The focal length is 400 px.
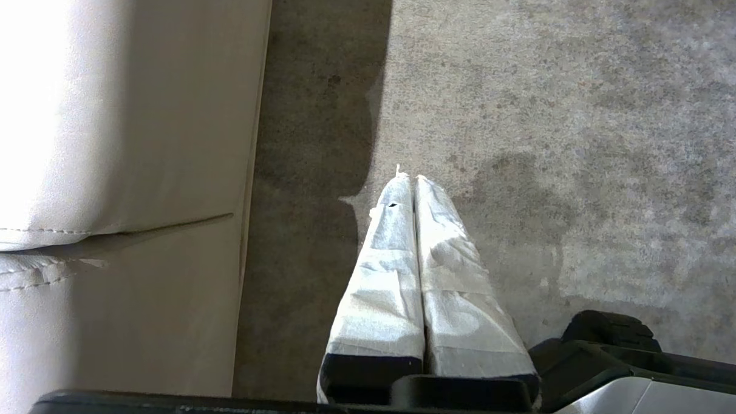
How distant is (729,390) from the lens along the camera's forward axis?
1.092ft

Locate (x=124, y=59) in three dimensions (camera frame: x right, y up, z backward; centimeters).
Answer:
(-10.3, 6.2, -16.8)

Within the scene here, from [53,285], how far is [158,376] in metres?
0.106

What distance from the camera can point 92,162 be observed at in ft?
0.543

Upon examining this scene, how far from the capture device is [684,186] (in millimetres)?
570

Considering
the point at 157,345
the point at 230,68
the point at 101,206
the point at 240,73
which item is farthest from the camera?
the point at 240,73

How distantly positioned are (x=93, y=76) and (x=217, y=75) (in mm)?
112

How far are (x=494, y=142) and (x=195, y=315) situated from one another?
1.470 feet

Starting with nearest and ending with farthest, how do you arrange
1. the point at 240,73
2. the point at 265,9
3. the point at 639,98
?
the point at 240,73 < the point at 265,9 < the point at 639,98

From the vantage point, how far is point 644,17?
55.7cm

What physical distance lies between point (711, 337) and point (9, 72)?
821 millimetres

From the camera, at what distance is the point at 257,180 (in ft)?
1.876

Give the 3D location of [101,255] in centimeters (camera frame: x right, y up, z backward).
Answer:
(-12.9, -2.3, -19.1)

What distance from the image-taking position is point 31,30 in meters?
0.152

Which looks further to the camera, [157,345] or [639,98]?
[639,98]

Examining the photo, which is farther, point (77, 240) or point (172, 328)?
point (172, 328)

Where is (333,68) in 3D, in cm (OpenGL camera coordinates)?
(-5.0, 19.7, -56.5)

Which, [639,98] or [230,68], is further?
[639,98]

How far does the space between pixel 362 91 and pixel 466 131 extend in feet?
0.522

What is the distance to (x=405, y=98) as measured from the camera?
567mm

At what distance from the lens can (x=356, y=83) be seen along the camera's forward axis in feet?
1.856

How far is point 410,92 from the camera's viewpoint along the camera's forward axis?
566 millimetres

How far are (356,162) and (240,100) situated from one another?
26.3 cm
